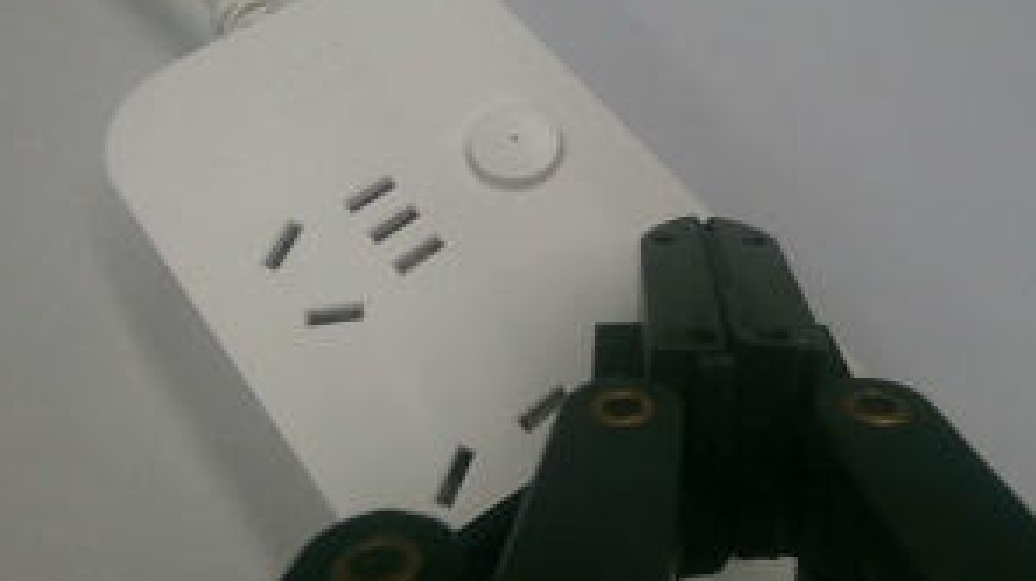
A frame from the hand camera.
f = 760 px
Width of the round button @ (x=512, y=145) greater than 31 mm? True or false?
false
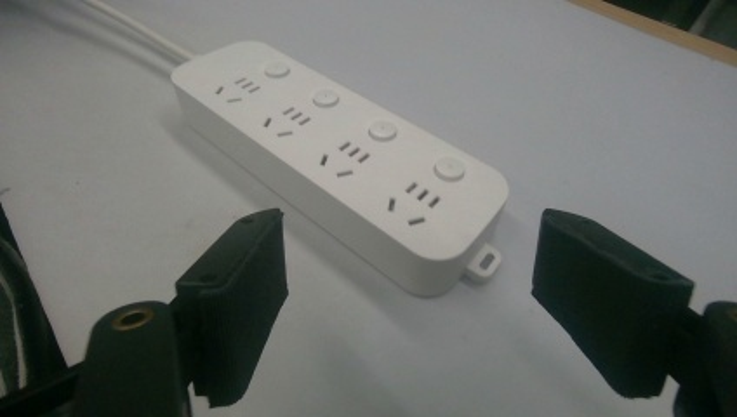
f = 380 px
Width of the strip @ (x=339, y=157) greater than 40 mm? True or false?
true
